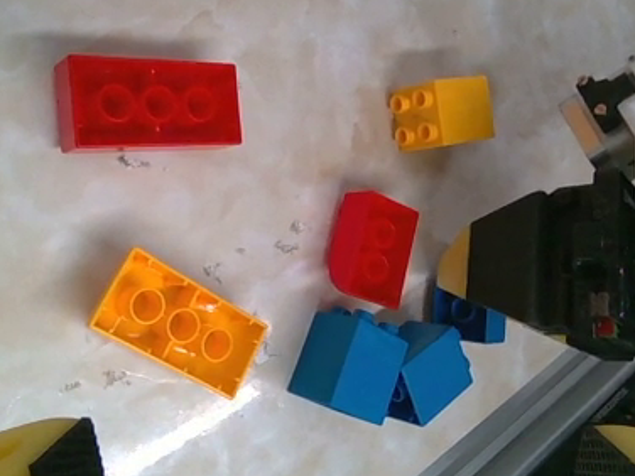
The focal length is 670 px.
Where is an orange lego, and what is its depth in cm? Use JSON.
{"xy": [154, 309], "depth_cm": 23.8}
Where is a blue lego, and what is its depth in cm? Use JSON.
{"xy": [482, 324], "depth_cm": 33.0}
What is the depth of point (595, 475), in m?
0.09
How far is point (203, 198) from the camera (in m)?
0.27
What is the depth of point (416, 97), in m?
0.32
